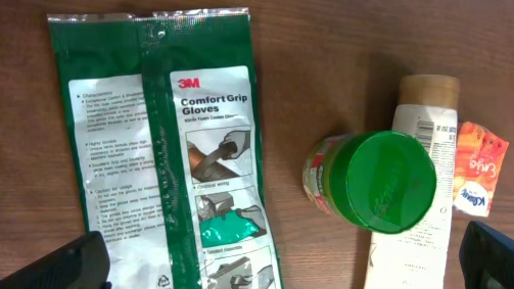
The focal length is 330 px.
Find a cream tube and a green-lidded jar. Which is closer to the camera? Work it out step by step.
Cream tube: pixel (404, 284), depth ~ 27.6 cm
Green-lidded jar: pixel (370, 178), depth ~ 20.5 cm
Comparison: 20.5 < 27.6
Answer: green-lidded jar
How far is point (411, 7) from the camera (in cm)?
32.3
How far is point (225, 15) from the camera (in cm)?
25.9
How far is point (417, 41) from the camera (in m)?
0.322
